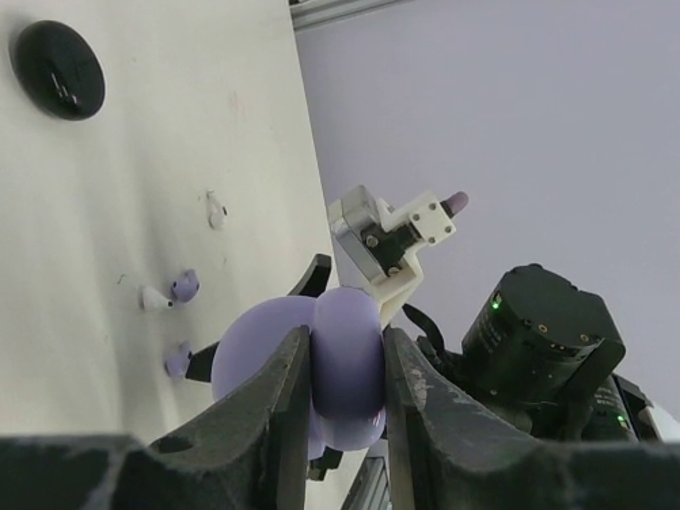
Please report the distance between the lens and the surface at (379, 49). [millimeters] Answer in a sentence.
The surface at (379, 49) has a depth from the camera of 837 mm.
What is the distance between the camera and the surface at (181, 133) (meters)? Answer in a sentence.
The surface at (181, 133) appears at a camera distance of 0.412 m.
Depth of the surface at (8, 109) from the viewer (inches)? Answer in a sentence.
From where the picture was taken, the surface at (8, 109) is about 9.9 in away.
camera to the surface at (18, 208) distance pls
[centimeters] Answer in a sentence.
In camera coordinates, the surface at (18, 208) has a depth of 24.8 cm.
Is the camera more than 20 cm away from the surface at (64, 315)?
Yep.
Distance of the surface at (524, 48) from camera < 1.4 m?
Yep.
